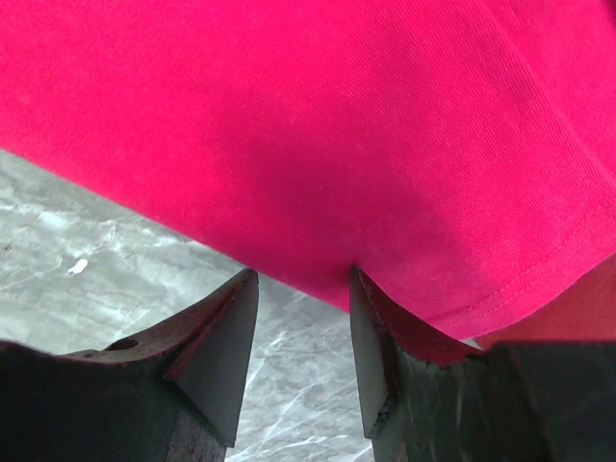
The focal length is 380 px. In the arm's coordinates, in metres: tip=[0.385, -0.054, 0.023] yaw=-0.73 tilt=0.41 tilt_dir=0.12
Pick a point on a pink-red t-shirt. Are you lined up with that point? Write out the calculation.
Pink-red t-shirt: pixel (420, 141)
Where the gripper would land: (302, 275)
Offset right in the picture ≈ 0.036 m
Offset up in the picture ≈ 0.055 m
Picture right, in the arm's axes = (cos(yaw), sin(yaw)) = (cos(-0.73), sin(-0.73)) = (0.745, -0.667)
Picture up, in the arm's axes = (-sin(yaw), cos(yaw)) = (0.667, 0.745)
Move = offset right × picture right + offset up × picture up = 0.036 × (0.745, -0.667) + 0.055 × (0.667, 0.745) = (0.064, 0.017) m
New position = tip + move = (0.385, -0.054) + (0.064, 0.017) = (0.449, -0.037) m
Length of the move = √(0.064² + 0.017²) = 0.066 m
Lined up (within 0.02 m)? 0.066 ≥ 0.02, so no
